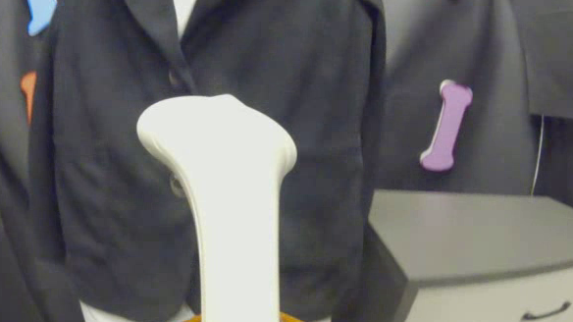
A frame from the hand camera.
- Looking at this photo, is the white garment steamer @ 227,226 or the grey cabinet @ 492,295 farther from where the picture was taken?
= grey cabinet
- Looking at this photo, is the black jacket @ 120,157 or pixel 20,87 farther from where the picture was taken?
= pixel 20,87
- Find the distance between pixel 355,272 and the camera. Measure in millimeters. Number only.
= 338
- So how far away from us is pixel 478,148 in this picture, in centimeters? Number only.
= 88.8
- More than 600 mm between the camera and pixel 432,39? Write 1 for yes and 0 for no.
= 1
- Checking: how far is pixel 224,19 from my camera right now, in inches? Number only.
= 11.8
